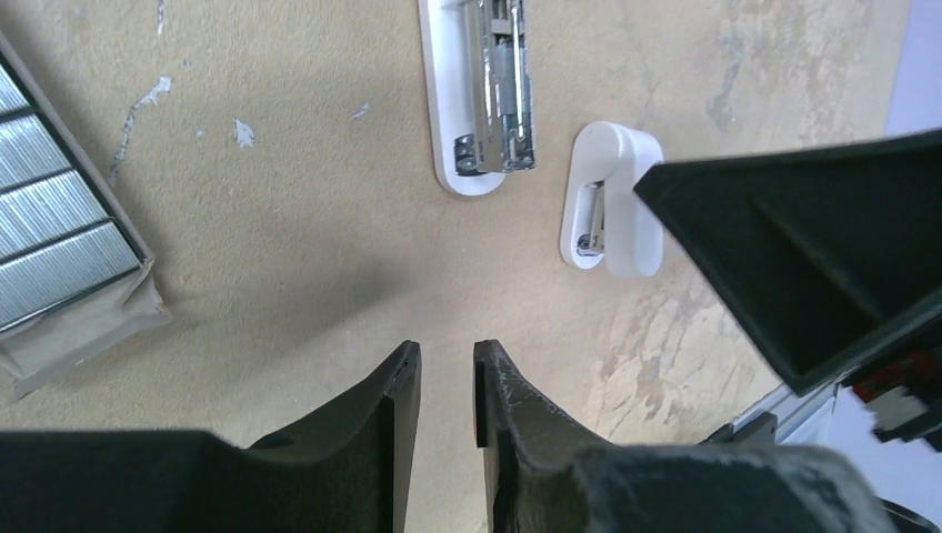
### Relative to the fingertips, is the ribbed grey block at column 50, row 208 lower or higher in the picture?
In the picture, the ribbed grey block at column 50, row 208 appears higher than the fingertips.

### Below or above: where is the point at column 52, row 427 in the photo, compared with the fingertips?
The point at column 52, row 427 appears below the fingertips in the photo.

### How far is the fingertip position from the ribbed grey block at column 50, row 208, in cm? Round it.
That's about 11 cm.

